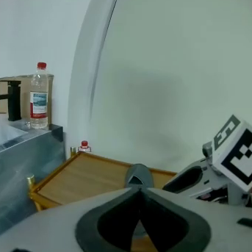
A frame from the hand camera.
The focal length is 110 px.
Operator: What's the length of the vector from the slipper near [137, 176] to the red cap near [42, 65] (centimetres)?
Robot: Approximately 51.0 centimetres.
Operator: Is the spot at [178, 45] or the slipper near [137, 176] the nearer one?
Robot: The slipper near [137, 176] is closest.
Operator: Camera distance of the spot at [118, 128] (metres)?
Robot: 0.592 metres.
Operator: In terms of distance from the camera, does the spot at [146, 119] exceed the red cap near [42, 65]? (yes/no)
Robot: yes
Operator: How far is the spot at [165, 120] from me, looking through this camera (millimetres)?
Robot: 557 millimetres.
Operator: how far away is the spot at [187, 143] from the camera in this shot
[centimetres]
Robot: Roughly 57.0 centimetres.
